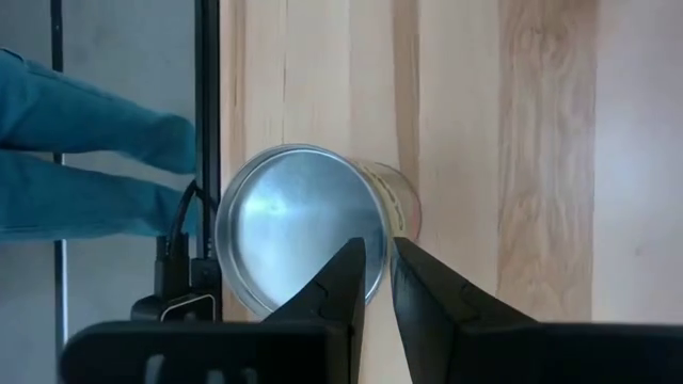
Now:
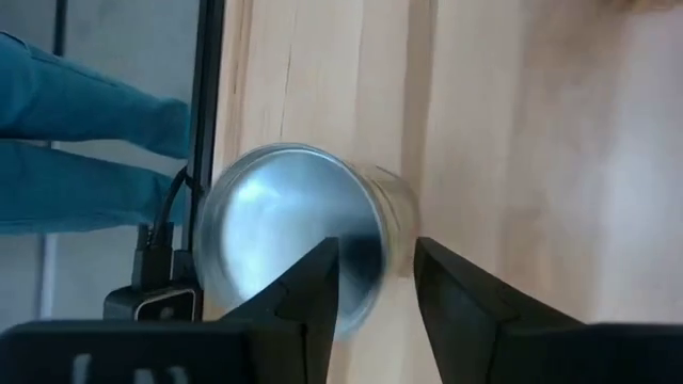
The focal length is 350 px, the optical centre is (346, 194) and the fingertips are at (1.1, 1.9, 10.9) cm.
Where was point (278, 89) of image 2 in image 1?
[276, 98]
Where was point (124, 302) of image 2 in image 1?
[149, 310]
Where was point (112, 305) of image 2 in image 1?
[139, 313]
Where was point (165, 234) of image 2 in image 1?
[182, 244]
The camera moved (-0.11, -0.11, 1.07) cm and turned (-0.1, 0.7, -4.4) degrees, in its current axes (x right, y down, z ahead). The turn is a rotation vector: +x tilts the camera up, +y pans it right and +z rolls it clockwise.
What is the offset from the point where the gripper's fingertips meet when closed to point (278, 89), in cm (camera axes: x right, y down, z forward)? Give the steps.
Match in image 1: (276, 98)
Lens distortion: small
With the camera's turn undone = (276, 98) rotated by (0.1, -0.7, 4.4) degrees = (279, 92)
Shift in y = 92 − 89 = 3 px, too small to triangulate
Depth by eye ≈ 21.3 cm
Right of the camera = (x − centre x) × depth / focal length = (278 − 346) × 21.3 / 350 = -4.1 cm
Down from the camera = (y − centre y) × depth / focal length = (89 − 194) × 21.3 / 350 = -6.4 cm
From the fingertips = (right, down, depth) − fingertips = (-4.1, -6.4, 21.3) − (1.1, 1.9, 10.9) = (-5.2, -8.3, 10.4) cm
Between the fingers? no
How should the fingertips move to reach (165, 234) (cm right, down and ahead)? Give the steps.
Match in image 1: (182, 244)
Lens distortion: small
With the camera's turn undone = (182, 244) rotated by (0.1, -0.7, 4.4) degrees = (173, 231)
Shift in x = 173 − 165 = 8 px, too small to triangulate
Depth by eye ≈ 23.5 cm
Right of the camera = (x − centre x) × depth / focal length = (165 − 346) × 23.5 / 350 = -12.2 cm
Down from the camera = (y − centre y) × depth / focal length = (234 − 194) × 23.5 / 350 = 2.7 cm
From the fingertips = (right, down, depth) − fingertips = (-12.2, 2.7, 23.5) − (1.1, 1.9, 10.9) = (-13.3, 0.8, 12.6) cm
Between the fingers? no
